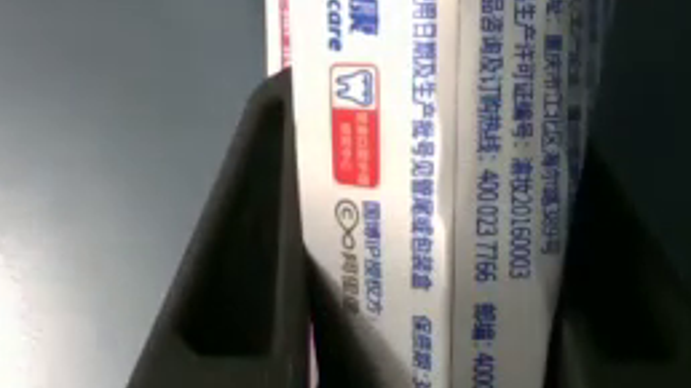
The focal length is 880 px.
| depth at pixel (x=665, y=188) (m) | 0.192 |
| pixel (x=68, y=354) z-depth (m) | 0.178 |
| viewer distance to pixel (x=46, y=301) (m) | 0.180 |
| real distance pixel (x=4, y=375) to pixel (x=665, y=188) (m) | 0.142 |
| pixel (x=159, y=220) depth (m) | 0.182 |
